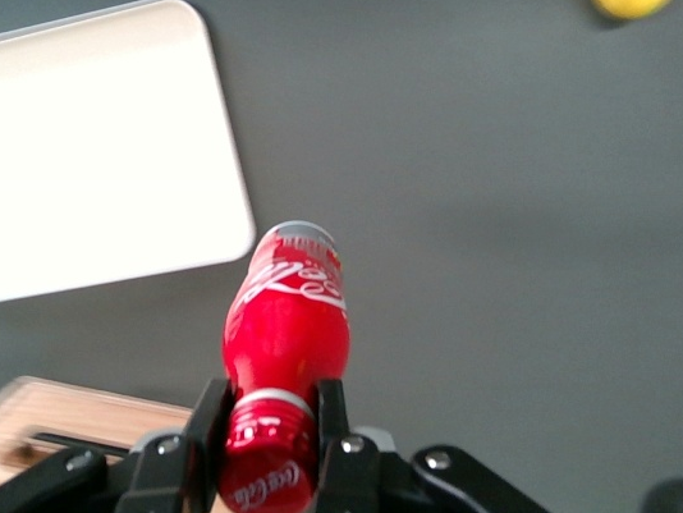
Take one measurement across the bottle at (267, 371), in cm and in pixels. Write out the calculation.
Physical span ≈ 3.8 cm
Edges: (227, 370), (341, 373)
Span in pixels = sqrt((341 - 227)^2 + (373 - 370)^2) = 114 px
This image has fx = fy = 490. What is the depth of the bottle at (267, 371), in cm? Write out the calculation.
Depth = focal length * physical span / span in pixels = 490 * 3.8 / 114 = 16.3 cm
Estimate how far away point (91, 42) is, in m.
0.47
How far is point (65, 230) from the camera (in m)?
0.53
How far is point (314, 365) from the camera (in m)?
0.16
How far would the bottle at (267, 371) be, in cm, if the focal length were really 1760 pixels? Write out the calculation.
Depth = focal length * physical span / span in pixels = 1760 * 3.8 / 114 = 58.7 cm
